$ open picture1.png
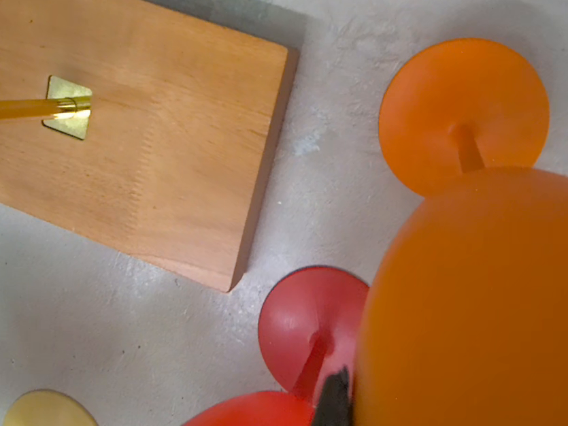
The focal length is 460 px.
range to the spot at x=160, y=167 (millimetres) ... 241
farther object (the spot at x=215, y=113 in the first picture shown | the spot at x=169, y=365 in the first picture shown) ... spot at x=169, y=365 in the first picture shown
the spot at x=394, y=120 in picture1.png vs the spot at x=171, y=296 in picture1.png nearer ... spot at x=394, y=120 in picture1.png
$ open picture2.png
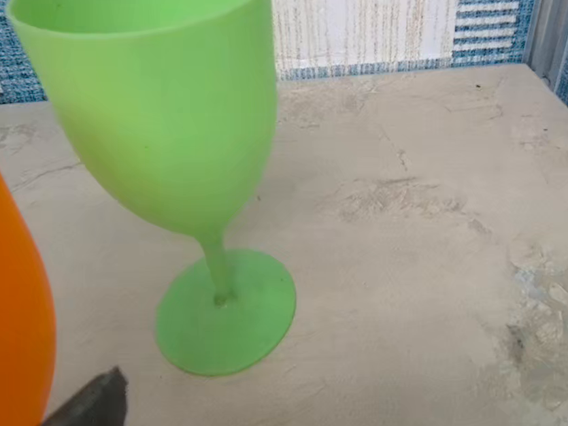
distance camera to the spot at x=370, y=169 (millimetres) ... 340
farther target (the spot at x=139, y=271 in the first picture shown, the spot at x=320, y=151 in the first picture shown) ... spot at x=139, y=271 in the first picture shown
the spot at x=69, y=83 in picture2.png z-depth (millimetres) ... 143
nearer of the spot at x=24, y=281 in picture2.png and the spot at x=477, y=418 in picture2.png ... spot at x=24, y=281 in picture2.png
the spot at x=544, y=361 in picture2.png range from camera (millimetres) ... 223
